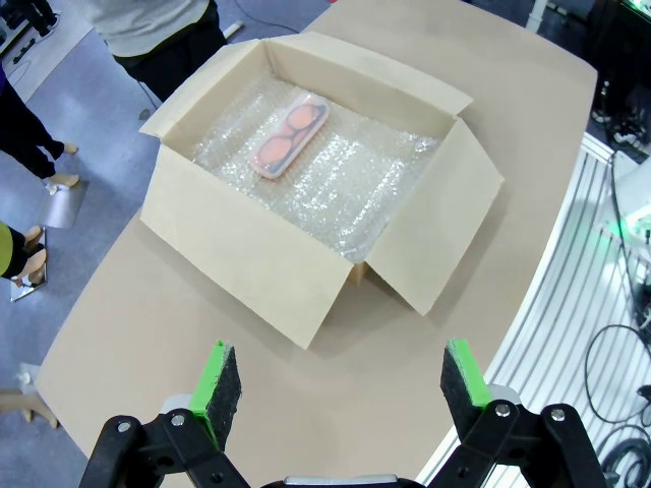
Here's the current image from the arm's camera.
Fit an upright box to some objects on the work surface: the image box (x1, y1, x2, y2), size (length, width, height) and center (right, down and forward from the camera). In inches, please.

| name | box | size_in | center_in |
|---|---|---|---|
| open cardboard box | [141, 33, 502, 348] | [20.5, 17.7, 4.1] | [-1.0, -5.3, 20.7] |

